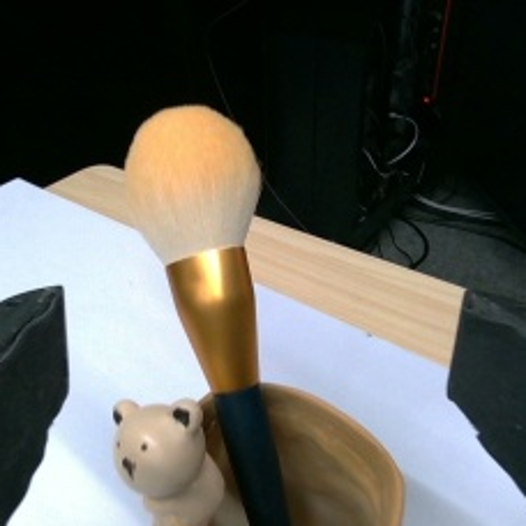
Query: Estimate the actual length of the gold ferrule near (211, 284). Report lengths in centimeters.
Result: 4.6
